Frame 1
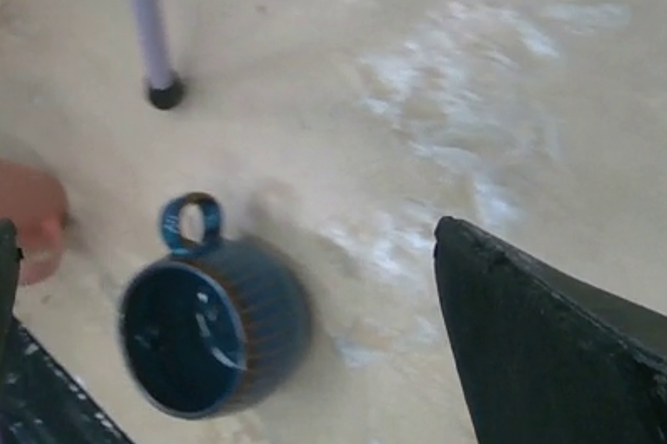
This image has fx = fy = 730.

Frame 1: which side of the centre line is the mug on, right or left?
Left.
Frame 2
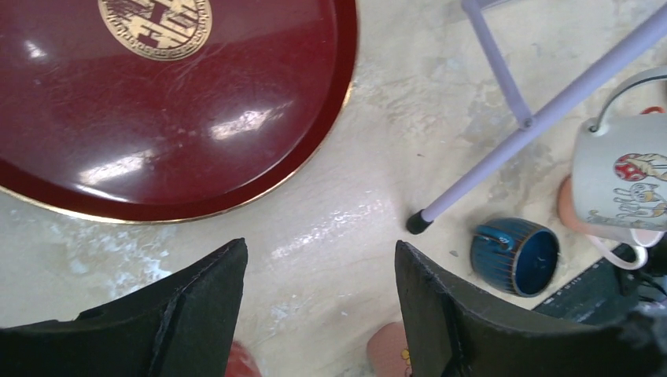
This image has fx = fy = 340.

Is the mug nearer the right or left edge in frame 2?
Right.
